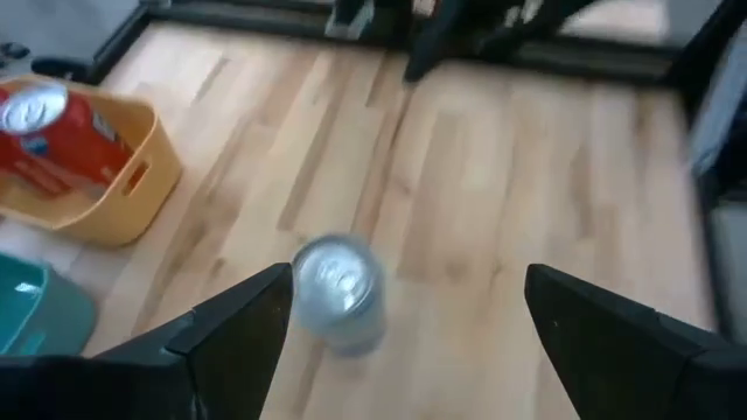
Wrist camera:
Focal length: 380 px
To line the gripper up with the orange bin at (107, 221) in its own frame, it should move 25.3 centimetres left and 6.6 centimetres down.
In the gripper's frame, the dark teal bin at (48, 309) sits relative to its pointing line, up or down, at 11.2 centimetres down.
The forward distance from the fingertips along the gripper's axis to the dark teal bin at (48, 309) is 14.7 centimetres.
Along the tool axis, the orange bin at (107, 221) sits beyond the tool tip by 21.7 centimetres.
